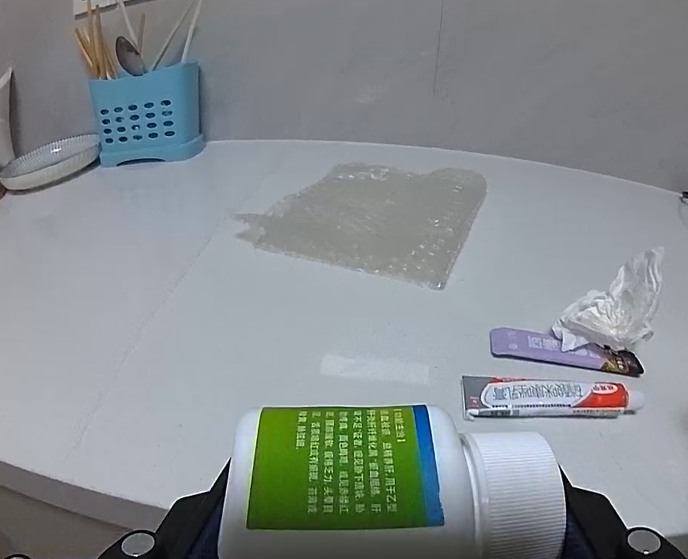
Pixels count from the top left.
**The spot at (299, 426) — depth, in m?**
0.088 meters.

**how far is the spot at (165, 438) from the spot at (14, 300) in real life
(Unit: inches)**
9.2 inches.

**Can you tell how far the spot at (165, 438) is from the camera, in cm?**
21.7 centimeters.

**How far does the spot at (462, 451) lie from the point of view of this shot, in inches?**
3.3 inches.

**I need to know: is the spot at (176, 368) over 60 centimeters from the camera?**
No.

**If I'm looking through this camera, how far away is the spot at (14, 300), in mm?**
328 millimeters.

